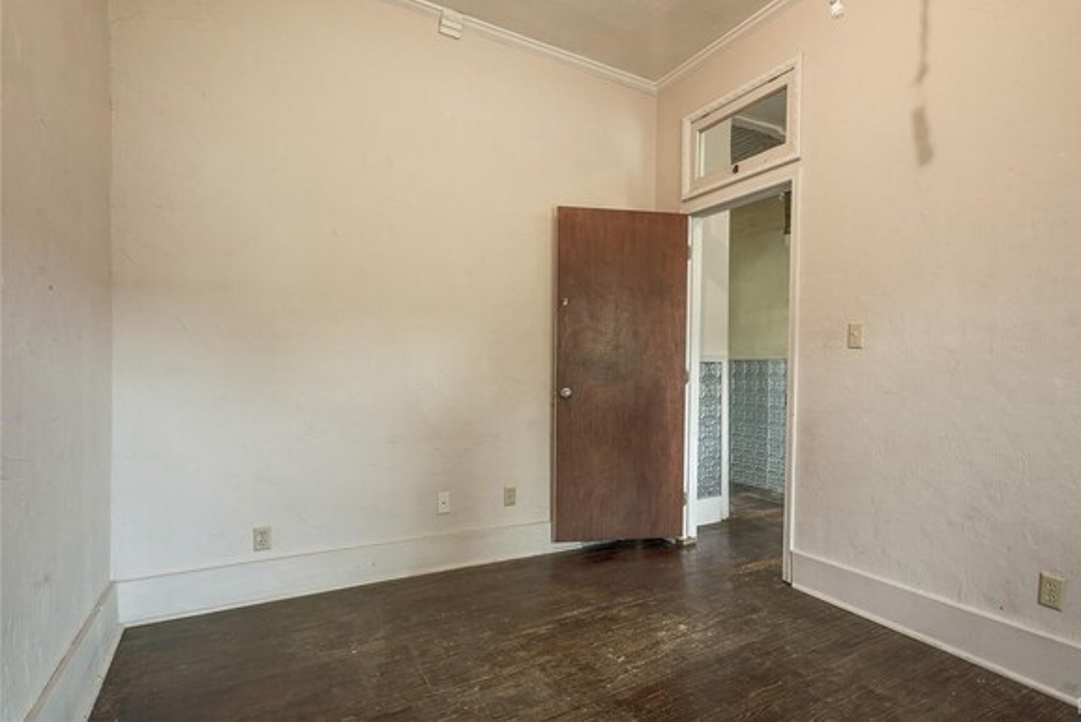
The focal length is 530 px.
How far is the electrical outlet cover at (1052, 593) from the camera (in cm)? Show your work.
Edges: (1050, 573), (1050, 609)
True size ≈ 12.2 cm
Size in pixels = 609 - 573 = 36 px
Distance = focal length × true size / size in pixels = 530 × 12.2 / 36 = 179.6 cm
